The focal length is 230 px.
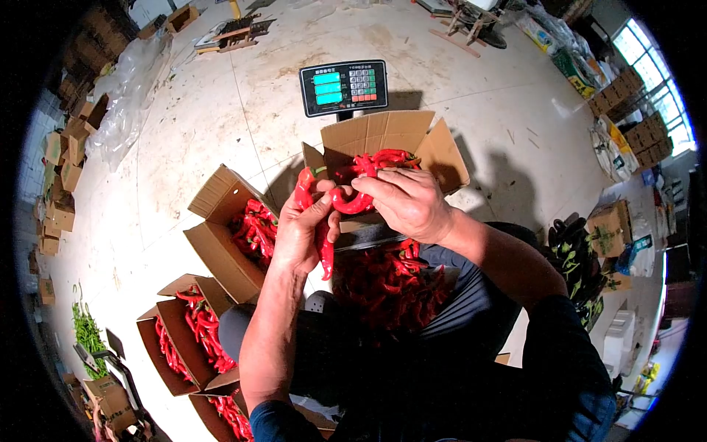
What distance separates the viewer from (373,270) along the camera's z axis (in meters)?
0.680

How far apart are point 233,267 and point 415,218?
0.506 metres

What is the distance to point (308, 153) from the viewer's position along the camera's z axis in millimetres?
461

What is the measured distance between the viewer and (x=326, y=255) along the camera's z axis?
13.01 inches

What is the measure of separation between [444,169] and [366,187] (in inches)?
16.41

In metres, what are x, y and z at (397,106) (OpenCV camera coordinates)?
(0.164, -0.523, 0.905)

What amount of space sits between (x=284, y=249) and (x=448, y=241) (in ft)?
0.713

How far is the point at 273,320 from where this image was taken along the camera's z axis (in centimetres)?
28.5

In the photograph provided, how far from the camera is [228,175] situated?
21.89 inches

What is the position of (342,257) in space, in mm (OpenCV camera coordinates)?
(-61, 114, 756)

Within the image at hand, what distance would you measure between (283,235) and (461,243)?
0.772ft

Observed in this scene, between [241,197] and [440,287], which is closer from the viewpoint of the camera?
[241,197]

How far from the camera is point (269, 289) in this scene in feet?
0.952

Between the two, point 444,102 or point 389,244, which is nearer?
point 389,244

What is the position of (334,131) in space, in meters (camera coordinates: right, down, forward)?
(-0.058, -0.205, 0.471)

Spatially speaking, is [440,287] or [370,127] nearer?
[370,127]

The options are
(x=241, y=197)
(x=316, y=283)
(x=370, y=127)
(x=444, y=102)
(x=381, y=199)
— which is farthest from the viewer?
(x=444, y=102)

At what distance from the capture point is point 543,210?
84.2 cm

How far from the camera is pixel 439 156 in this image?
0.537 metres

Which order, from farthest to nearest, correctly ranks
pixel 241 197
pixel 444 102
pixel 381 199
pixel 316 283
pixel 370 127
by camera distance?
pixel 444 102 > pixel 316 283 > pixel 241 197 > pixel 370 127 > pixel 381 199

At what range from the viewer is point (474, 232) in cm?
28.1

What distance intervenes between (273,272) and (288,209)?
0.091 meters

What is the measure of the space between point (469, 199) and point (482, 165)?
0.579 ft
